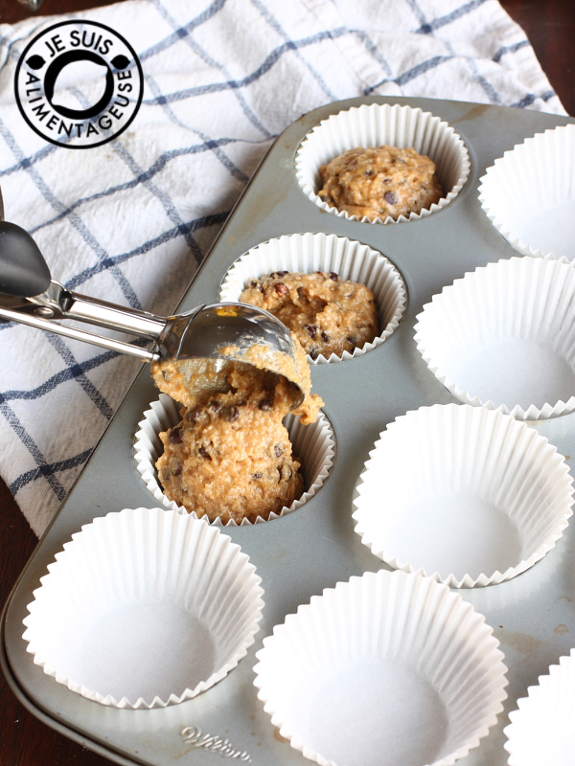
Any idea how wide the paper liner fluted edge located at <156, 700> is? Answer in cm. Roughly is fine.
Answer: The real width of the paper liner fluted edge located at <156, 700> is roughly 7cm.
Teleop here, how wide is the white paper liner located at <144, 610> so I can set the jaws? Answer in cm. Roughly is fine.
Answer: The width of the white paper liner located at <144, 610> is 7cm.
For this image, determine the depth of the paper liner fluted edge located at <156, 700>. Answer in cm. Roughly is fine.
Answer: Relative to the camera, the paper liner fluted edge located at <156, 700> sits at a depth of 32cm.
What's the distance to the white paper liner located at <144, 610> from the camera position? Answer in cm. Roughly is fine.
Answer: Seen from the camera, the white paper liner located at <144, 610> lies at a depth of 36cm.
